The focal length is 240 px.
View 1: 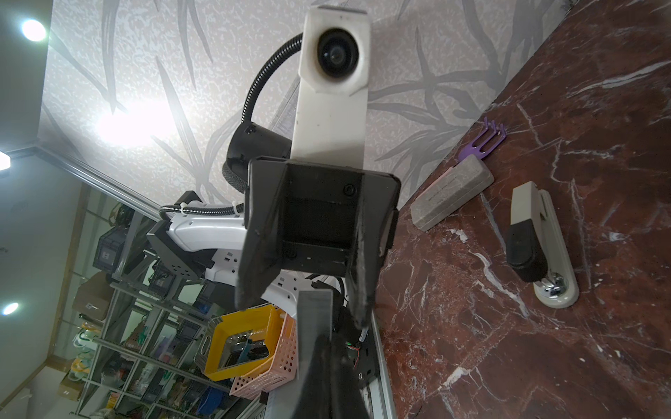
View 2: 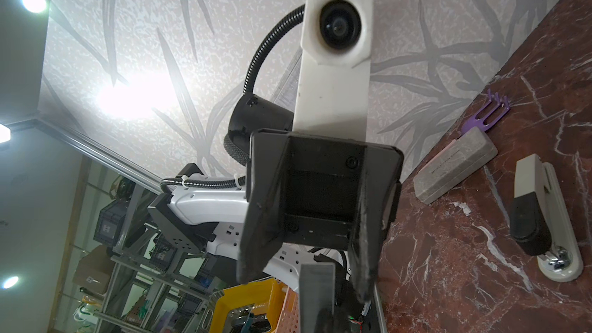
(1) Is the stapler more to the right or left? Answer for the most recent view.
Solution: right
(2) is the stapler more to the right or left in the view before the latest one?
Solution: right
